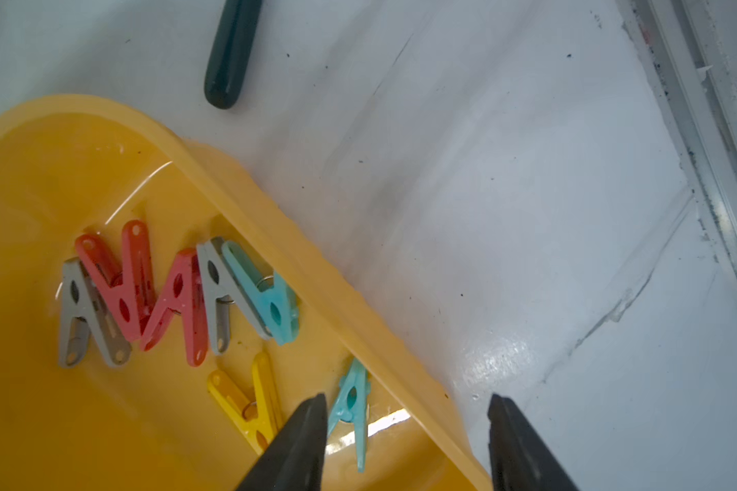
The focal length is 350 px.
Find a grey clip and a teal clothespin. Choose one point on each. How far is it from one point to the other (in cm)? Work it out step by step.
Grey clip: pixel (86, 318), depth ~ 17.5 cm
Teal clothespin: pixel (274, 301), depth ~ 17.2 cm
Offset in the image plane ~ 9.8 cm
Depth offset = 17.5 - 17.2 = 0.3 cm
Distance = sqrt(offset in the image plane**2 + depth offset**2) = sqrt(9.8**2 + 0.3**2) = 9.8 cm
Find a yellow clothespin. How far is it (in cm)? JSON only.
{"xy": [257, 418], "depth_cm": 18.1}
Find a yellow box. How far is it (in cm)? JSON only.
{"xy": [90, 444], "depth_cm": 17.6}
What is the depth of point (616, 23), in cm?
17.3
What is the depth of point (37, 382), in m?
0.174
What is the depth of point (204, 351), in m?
0.185
